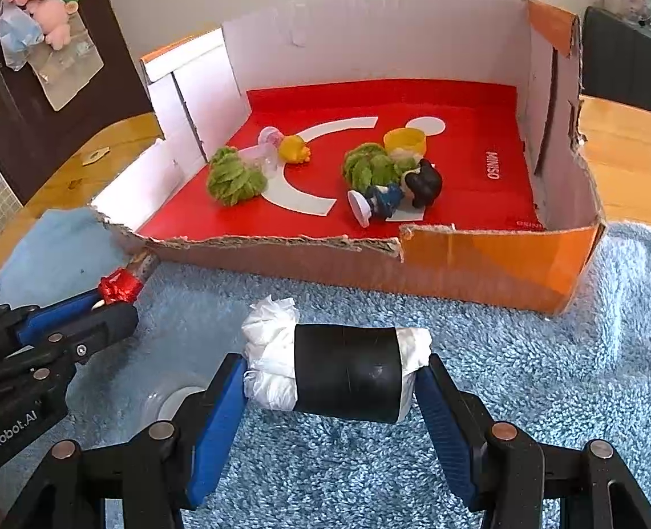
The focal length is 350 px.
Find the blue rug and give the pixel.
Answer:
(647, 341)

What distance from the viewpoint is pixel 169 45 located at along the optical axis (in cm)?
22.5

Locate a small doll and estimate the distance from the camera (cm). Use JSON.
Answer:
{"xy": [399, 193], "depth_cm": 18.4}

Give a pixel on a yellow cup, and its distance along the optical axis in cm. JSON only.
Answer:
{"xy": [404, 140], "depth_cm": 23.4}

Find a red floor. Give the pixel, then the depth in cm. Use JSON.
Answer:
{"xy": [475, 164], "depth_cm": 21.4}

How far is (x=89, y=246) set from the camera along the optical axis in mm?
252

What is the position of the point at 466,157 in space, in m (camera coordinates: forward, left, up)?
(0.221, -0.097, 0.074)

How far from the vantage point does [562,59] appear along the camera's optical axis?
0.13 meters

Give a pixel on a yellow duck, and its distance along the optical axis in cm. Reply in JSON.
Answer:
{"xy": [294, 150], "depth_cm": 24.4}

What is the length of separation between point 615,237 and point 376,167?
0.15 meters

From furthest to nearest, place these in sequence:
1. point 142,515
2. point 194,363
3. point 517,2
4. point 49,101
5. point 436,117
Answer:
point 49,101 > point 436,117 > point 517,2 > point 194,363 > point 142,515

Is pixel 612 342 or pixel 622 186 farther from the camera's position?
pixel 622 186

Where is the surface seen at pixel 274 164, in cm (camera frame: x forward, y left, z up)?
(24.6, 3.7, 7.3)

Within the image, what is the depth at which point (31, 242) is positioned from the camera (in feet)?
0.97

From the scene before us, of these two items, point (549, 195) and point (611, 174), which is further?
point (611, 174)

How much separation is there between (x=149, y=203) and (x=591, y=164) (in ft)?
1.13

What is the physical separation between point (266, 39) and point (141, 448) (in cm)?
32.9

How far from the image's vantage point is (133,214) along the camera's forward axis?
231 mm

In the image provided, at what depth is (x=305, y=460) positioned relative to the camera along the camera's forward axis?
11.9 cm

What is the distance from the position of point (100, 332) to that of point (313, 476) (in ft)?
0.37

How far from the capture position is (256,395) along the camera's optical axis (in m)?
0.11

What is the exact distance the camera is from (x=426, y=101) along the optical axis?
0.28 metres
